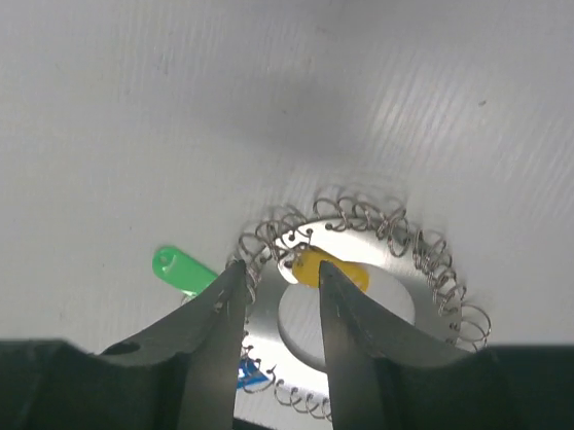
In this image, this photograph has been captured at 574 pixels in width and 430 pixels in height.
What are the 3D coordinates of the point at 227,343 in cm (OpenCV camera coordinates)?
(-1.5, 3.3, 10.3)

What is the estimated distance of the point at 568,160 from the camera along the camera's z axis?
0.205 meters

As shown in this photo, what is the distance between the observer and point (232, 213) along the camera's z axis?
23.6 cm

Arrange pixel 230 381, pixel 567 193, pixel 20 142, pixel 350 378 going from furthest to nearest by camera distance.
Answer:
pixel 20 142 > pixel 567 193 > pixel 230 381 > pixel 350 378

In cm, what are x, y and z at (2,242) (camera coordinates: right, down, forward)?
(-18.8, 1.8, 26.2)

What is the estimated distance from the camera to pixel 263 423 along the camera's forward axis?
0.979ft

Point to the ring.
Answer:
(413,272)

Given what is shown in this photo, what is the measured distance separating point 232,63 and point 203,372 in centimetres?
16.9

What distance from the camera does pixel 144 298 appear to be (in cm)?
26.7

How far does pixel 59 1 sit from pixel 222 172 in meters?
0.118

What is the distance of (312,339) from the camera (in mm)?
264

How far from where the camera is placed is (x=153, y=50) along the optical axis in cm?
20.7

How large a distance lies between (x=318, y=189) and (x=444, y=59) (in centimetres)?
9.0

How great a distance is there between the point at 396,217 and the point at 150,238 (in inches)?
5.85

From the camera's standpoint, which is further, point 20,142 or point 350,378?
point 20,142

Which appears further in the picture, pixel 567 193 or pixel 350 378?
pixel 567 193

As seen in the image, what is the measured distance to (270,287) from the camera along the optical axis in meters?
0.252

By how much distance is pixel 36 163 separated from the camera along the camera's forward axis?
9.36 inches
